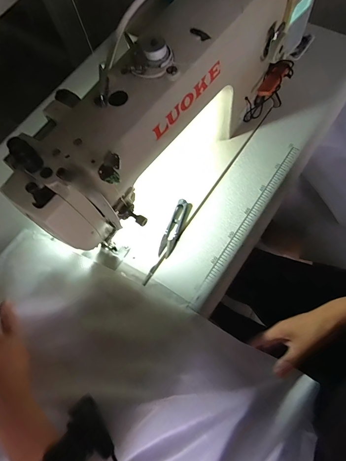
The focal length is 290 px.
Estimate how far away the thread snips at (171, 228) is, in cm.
47.1
